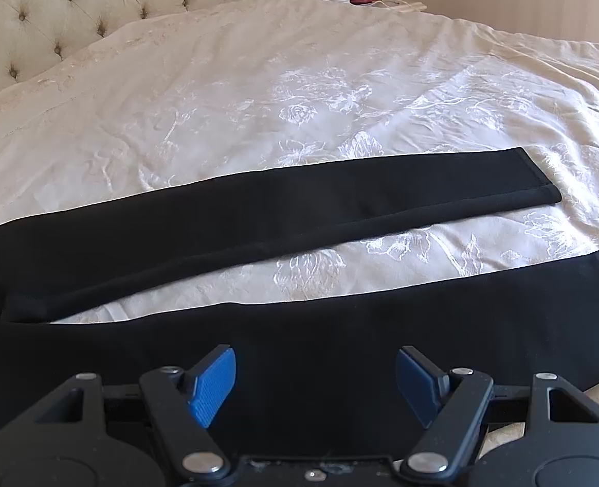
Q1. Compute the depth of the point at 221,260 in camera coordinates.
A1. 30 cm

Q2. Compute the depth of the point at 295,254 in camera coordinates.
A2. 29 cm

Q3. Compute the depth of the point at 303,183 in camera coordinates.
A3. 36 cm

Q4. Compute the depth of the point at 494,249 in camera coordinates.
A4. 26 cm

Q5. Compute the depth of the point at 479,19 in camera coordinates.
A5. 157 cm

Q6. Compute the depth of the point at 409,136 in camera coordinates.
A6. 41 cm

